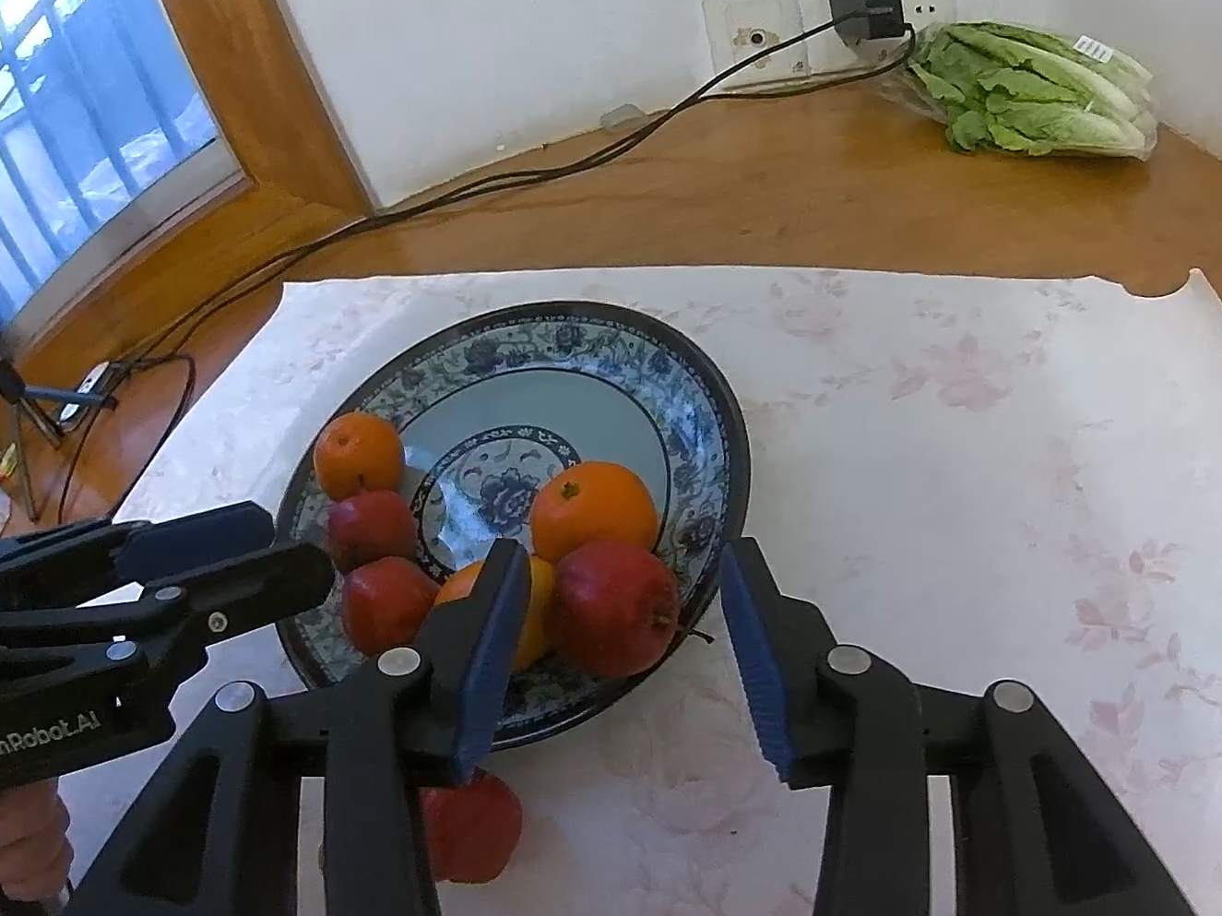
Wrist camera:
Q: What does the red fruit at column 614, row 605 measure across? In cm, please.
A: 2.9
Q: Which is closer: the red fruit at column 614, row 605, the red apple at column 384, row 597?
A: red fruit
